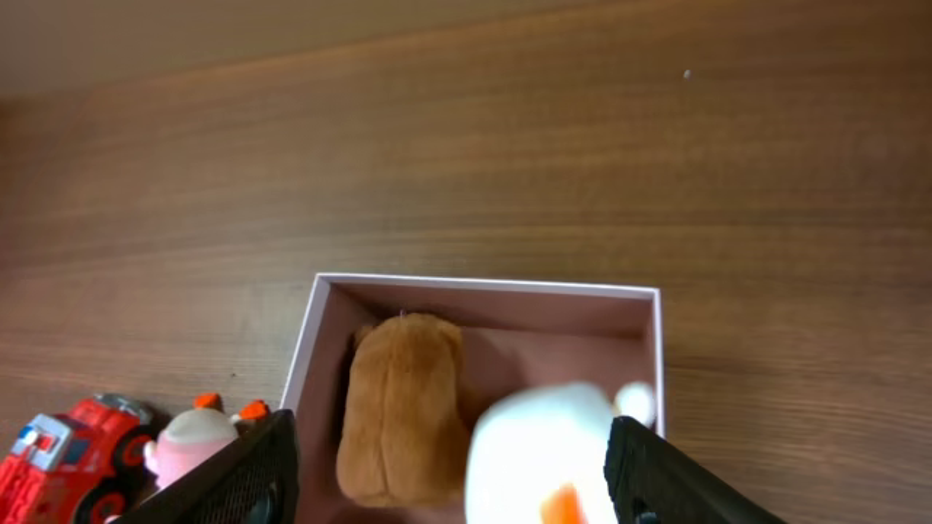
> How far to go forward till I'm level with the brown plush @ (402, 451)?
about 10.2 centimetres
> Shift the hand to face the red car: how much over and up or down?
26.7 centimetres to the left, then 19.1 centimetres down
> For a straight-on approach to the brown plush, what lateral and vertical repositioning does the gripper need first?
3.0 centimetres to the left, then 11.3 centimetres down
